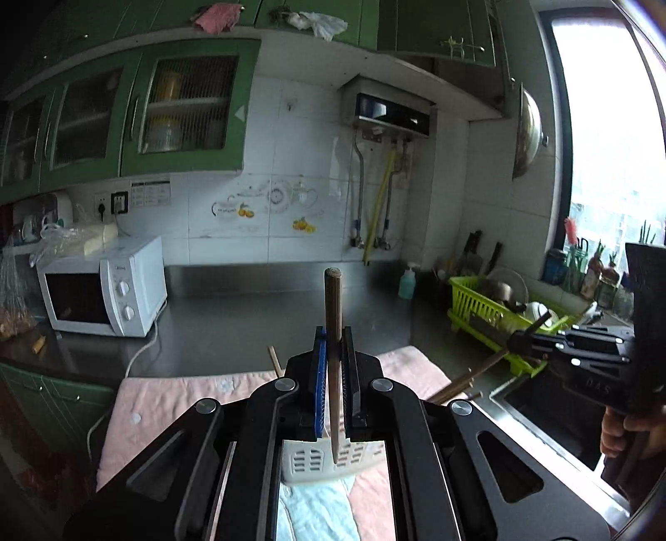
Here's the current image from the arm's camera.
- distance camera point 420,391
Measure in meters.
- 0.531 metres.
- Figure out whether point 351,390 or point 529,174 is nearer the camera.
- Point 351,390.
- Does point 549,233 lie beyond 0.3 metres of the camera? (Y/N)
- Y.
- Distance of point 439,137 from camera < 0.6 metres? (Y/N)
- N.
